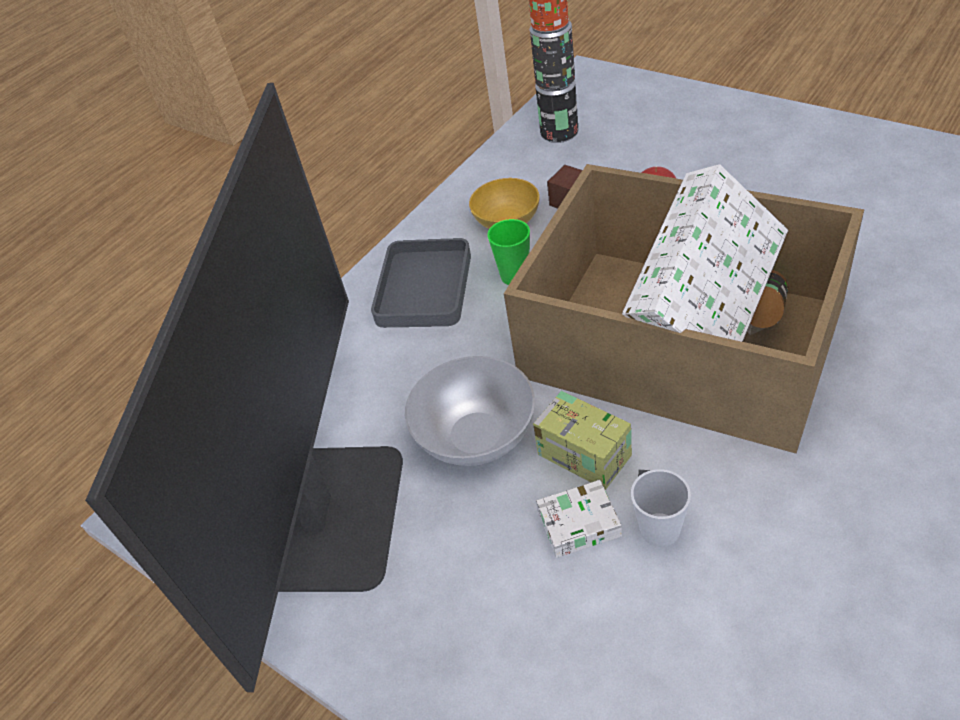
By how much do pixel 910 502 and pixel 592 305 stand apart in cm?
52.8

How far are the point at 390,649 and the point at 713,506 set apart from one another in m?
0.434

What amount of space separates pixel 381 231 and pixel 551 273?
1.372 m

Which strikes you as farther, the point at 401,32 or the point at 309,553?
the point at 401,32

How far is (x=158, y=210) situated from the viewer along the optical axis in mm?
2812

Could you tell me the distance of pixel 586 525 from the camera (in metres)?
1.083

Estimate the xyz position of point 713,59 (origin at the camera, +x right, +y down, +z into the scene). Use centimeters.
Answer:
(78.1, -100.5, 295.0)

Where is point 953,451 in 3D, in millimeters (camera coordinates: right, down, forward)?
(597, 115, 1113)

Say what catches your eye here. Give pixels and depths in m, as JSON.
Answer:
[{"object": "bowl", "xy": [470, 410], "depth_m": 1.264}]

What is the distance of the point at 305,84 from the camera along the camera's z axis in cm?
322.6

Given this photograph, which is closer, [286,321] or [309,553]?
[286,321]

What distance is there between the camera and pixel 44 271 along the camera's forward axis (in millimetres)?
2678

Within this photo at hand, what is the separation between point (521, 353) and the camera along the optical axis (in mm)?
1254

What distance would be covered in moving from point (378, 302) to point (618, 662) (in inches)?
27.39

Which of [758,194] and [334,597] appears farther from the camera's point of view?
[758,194]

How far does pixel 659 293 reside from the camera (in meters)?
1.073

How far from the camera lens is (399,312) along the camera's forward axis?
4.679 ft

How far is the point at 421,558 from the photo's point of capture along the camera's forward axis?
111.8 centimetres
